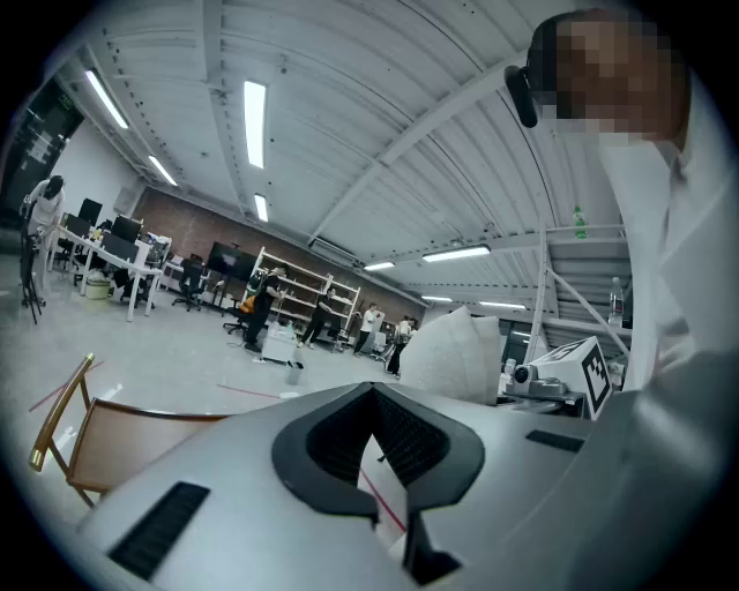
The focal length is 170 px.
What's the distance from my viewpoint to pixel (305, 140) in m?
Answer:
Around 1.56 m.
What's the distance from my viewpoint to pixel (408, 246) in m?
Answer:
Around 3.48 m.
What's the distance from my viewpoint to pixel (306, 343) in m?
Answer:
Around 4.20 m.
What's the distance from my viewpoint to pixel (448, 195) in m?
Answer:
Around 1.85 m.
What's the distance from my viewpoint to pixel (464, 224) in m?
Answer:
Around 2.22 m.
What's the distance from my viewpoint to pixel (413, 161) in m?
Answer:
Around 1.55 m.
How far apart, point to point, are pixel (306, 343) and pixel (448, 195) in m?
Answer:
Roughly 4.22 m.
